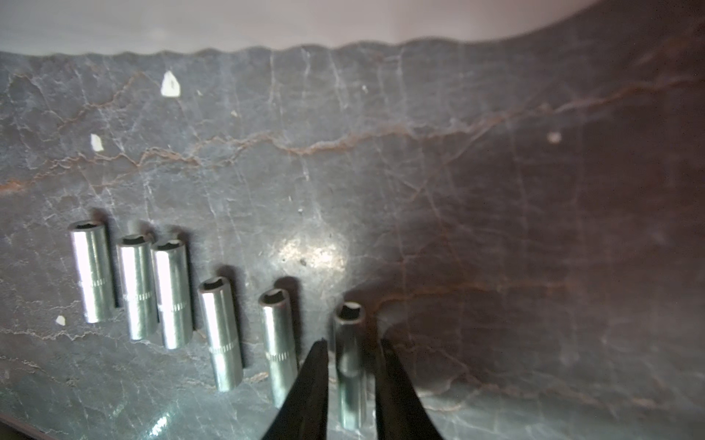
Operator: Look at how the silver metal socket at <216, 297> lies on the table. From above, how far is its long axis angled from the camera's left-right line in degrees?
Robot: 84
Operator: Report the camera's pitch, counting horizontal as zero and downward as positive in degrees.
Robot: 69
